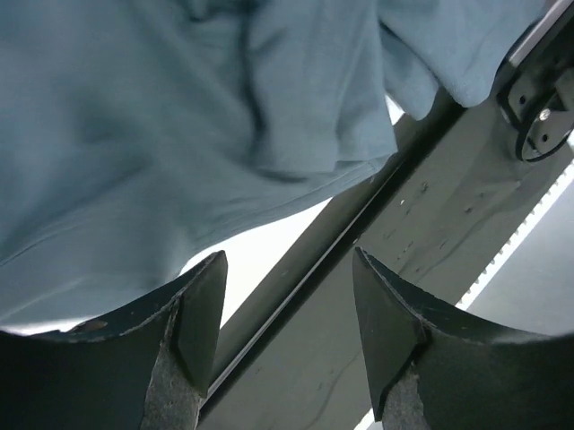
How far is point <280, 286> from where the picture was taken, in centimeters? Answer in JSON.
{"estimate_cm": 23.7}
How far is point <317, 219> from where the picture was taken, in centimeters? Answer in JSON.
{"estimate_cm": 23.5}
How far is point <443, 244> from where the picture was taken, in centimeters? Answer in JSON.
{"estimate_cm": 27.0}
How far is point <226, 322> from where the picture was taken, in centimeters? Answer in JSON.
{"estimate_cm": 23.1}
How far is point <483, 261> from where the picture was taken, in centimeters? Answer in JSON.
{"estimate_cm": 28.7}
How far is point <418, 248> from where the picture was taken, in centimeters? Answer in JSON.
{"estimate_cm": 26.4}
